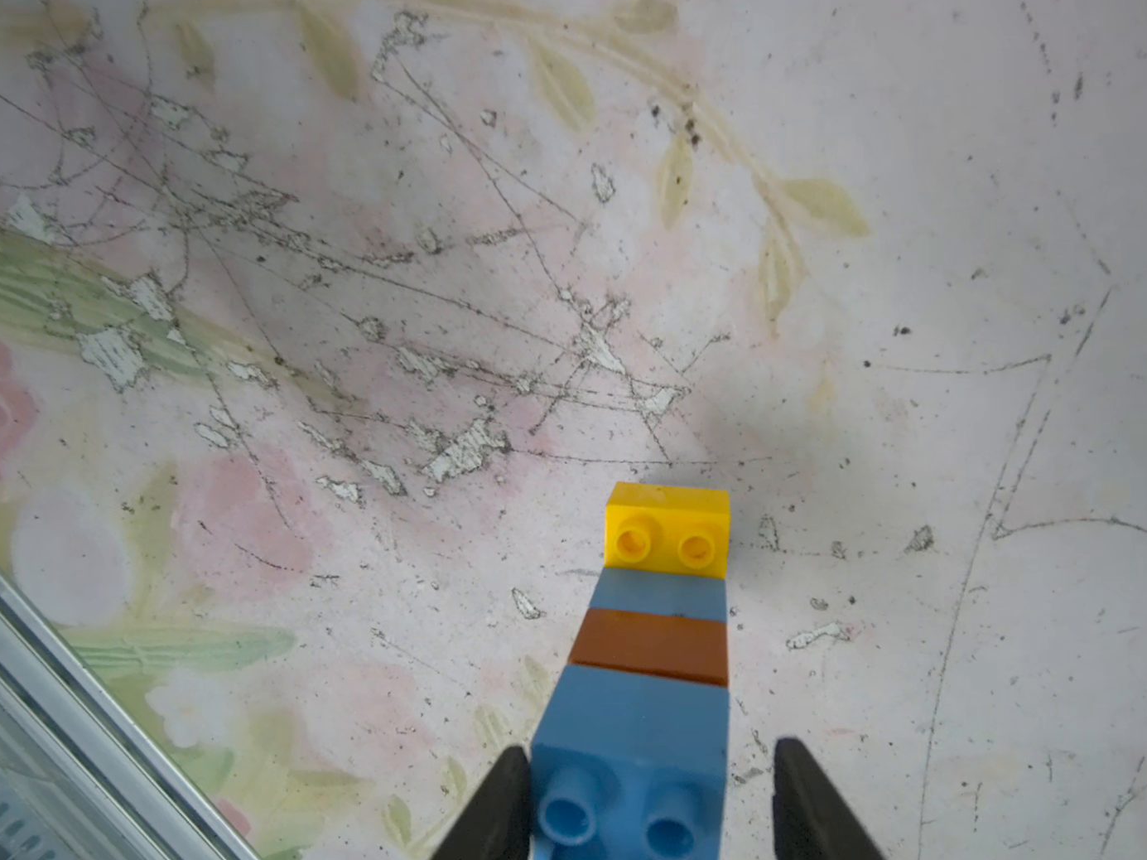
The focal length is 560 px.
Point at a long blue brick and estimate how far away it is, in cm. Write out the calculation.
Position in the image: (633, 734)
Edge pixels: (535, 815), (721, 821)
Size in the image = √((721 − 535)² + (821 − 815)²) = 186 px
True size ≈ 2.8 cm
Depth = focal length × true size ÷ size in the image = 560 × 2.8 ÷ 186 = 8.4 cm
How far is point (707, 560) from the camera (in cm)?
13.9
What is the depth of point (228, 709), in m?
0.26
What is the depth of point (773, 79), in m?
0.16
